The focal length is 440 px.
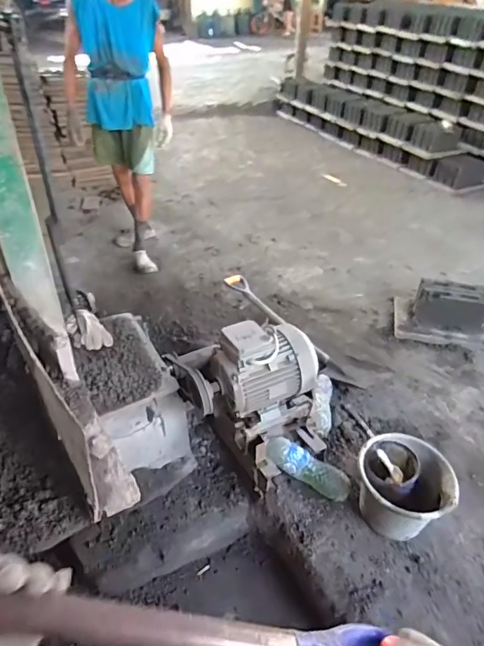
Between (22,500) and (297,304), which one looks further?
(297,304)

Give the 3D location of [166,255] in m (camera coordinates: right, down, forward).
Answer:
(-0.388, -0.345, 2.251)

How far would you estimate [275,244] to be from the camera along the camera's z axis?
2.458m

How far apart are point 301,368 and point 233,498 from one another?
1.530ft

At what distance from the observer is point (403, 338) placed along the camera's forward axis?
1.935 metres

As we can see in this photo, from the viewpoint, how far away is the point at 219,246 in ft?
8.089

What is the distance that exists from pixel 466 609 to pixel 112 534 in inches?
37.69

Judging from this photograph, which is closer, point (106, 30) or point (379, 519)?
point (379, 519)

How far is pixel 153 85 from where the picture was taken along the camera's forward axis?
1.914 meters

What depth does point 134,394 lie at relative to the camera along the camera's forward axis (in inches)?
48.58

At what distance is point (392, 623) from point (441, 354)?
1095 millimetres

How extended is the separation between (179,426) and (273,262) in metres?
1.283

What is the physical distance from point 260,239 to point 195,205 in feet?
1.711

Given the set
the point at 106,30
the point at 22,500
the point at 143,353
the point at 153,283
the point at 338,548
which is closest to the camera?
the point at 22,500

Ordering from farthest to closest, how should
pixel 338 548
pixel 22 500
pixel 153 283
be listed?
1. pixel 153 283
2. pixel 338 548
3. pixel 22 500

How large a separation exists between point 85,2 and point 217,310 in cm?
131.1

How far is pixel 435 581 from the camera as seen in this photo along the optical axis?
114.3 centimetres

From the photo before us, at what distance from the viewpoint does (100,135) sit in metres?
2.036

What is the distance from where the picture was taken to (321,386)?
1.660 meters

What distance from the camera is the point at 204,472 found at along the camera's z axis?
1.423 metres

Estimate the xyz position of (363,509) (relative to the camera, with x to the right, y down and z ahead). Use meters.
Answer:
(0.356, 0.547, 1.286)

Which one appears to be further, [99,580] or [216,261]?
[216,261]

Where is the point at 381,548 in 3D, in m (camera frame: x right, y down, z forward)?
(0.388, 0.624, 1.215)
